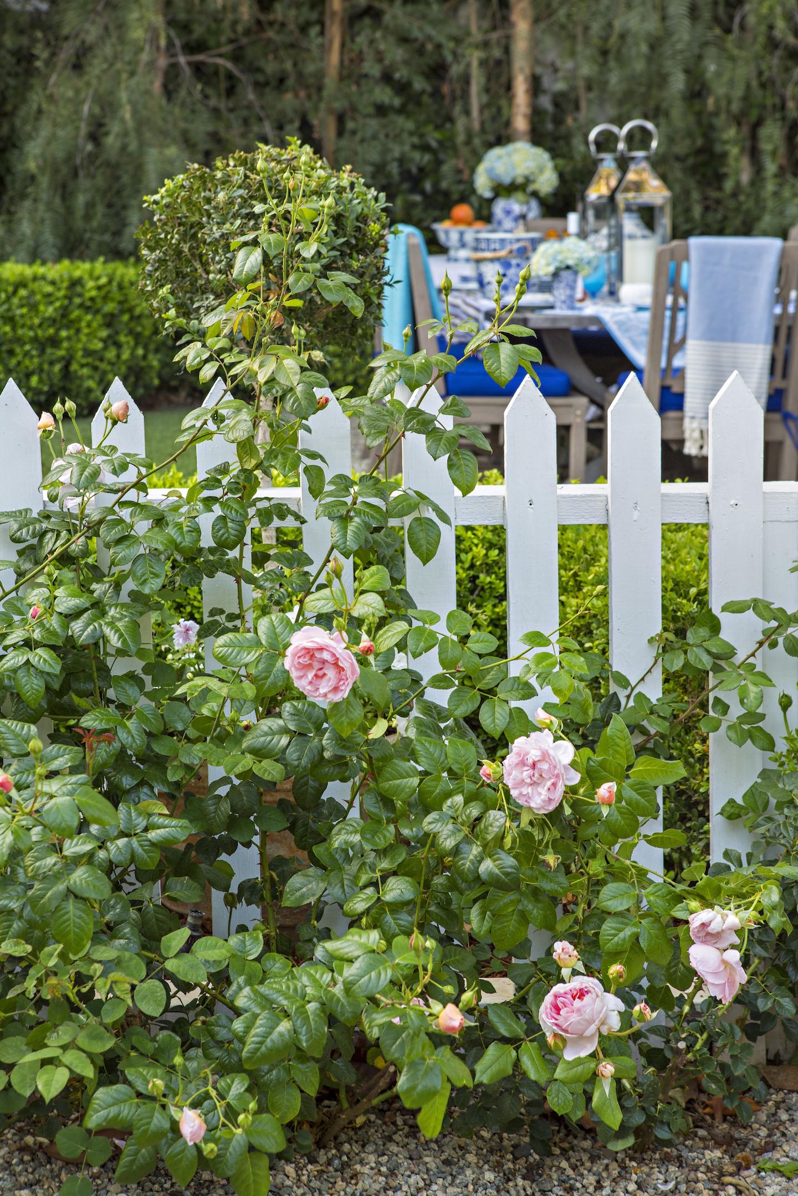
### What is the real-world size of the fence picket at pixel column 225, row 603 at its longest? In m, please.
0.93 m

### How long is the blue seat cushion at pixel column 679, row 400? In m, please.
0.47 m

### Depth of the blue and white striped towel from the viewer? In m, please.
4.70 m

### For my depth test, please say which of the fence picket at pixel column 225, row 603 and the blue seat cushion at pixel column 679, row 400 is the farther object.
the blue seat cushion

